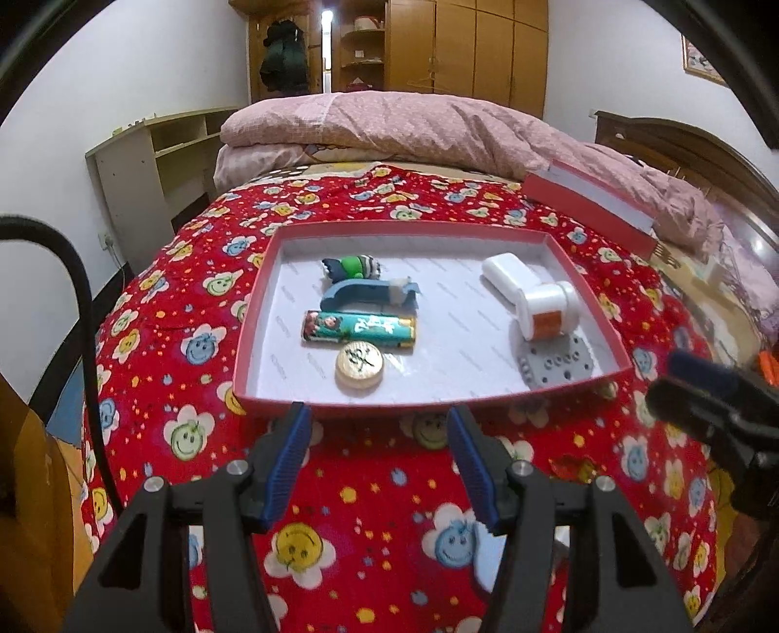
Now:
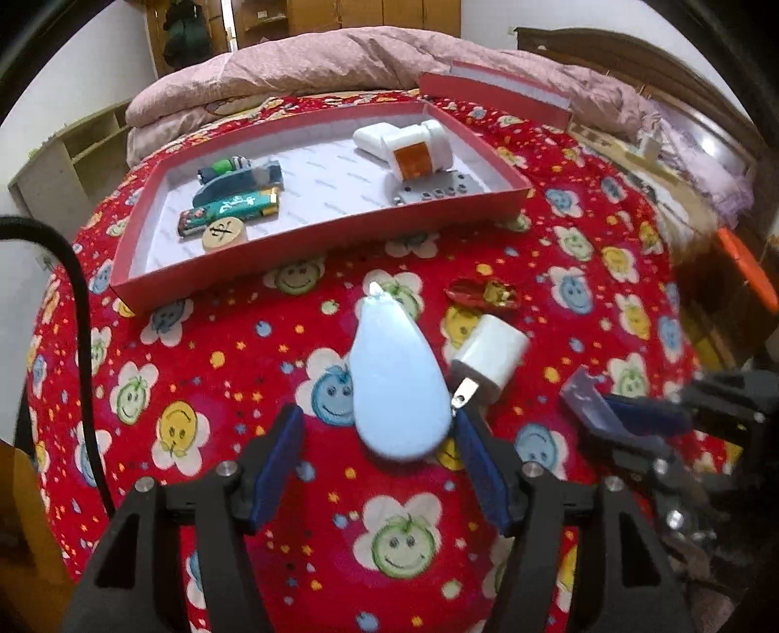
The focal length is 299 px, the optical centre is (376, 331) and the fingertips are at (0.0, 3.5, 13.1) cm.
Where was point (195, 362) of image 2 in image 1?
[324, 492]
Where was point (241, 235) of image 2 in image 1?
[382, 373]
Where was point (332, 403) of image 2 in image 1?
[450, 550]
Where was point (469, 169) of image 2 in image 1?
[582, 331]
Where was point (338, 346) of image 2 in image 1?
[462, 504]
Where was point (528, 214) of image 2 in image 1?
[618, 379]
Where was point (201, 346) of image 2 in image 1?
[331, 478]
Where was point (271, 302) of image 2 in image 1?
[408, 452]
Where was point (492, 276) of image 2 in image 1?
[585, 450]
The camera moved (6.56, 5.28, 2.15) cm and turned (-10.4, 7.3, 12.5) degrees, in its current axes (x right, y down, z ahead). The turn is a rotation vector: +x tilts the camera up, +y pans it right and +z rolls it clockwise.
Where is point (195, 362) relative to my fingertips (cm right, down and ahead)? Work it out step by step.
Same point in image 1: (324, 492)
Lens distortion: too large to triangulate
Depth ≈ 13.9 cm
Right of the camera ≈ -9.7 cm
Down from the camera ≈ 1.6 cm
From the fingertips = (right, down, depth) − fingertips = (-9.7, 1.6, 13.9) − (0.0, 3.5, 13.1) = (-9.7, -1.9, 0.8) cm
Between the fingers? no
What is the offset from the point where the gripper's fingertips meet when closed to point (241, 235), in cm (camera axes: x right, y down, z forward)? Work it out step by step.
Same point in image 1: (382, 373)
Lens distortion: too large to triangulate
Depth ≈ 16.7 cm
Right of the camera ≈ -8.5 cm
Down from the camera ≈ -6.0 cm
From the fingertips = (right, down, depth) − fingertips = (-8.5, -6.0, 16.7) − (0.0, 3.5, 13.1) = (-8.5, -9.5, 3.6) cm
Between the fingers? no
